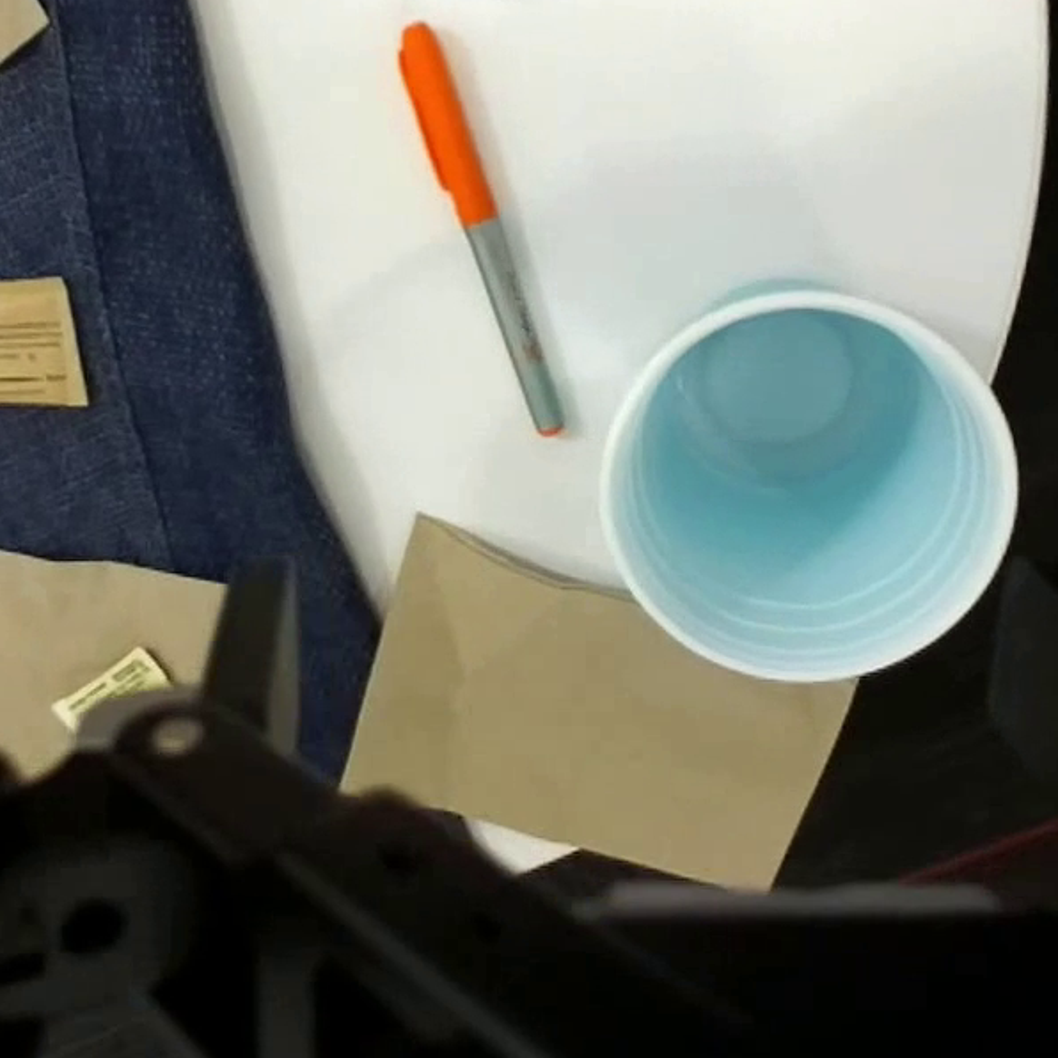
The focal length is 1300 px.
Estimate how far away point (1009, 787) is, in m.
1.23
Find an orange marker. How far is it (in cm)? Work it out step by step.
Position in the image: (430, 86)
Endpoints: (409, 27), (550, 435)
Size in pixels = sqrt((550 - 409)**2 + (435 - 27)**2) = 432 px
Physical size ~ 13.7 cm
Depth = focal length * physical size / size in pixels = 1300 * 13.7 / 432 = 41.2 cm
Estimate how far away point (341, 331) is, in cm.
44.7
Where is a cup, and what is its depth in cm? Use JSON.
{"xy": [808, 471], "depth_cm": 41.1}
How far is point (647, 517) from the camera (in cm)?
34.6
